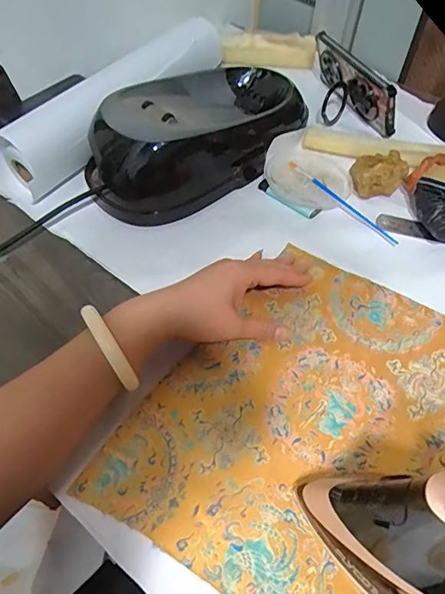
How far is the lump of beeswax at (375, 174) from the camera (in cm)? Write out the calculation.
Edge pixels: (349, 171), (409, 171)
True size across the view ≈ 6.9 cm
Size in pixels = 409 − 349 = 60 px
Focal length ≈ 460 px
Depth = focal length × true size / size in pixels = 460 × 6.9 / 60 = 52.9 cm
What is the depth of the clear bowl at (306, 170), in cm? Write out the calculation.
Edge pixels: (272, 142), (337, 207)
True size across the view ≈ 11.1 cm
Size in pixels = √((337 − 272)² + (207 − 142)²) = 92 px
Depth = focal length × true size / size in pixels = 460 × 11.1 / 92 = 55.5 cm
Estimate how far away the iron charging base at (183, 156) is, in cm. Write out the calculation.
Edge pixels: (84, 171), (308, 115)
True size across the view ≈ 27.3 cm
Size in pixels = √((308 − 84)² + (171 − 115)²) = 231 px
Depth = focal length × true size / size in pixels = 460 × 27.3 / 231 = 54.4 cm
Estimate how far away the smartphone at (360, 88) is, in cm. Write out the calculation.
Edge pixels: (317, 33), (390, 137)
True size across the view ≈ 16.6 cm
Size in pixels = √((390 − 317)² + (137 − 33)²) = 127 px
Depth = focal length × true size / size in pixels = 460 × 16.6 / 127 = 60.1 cm
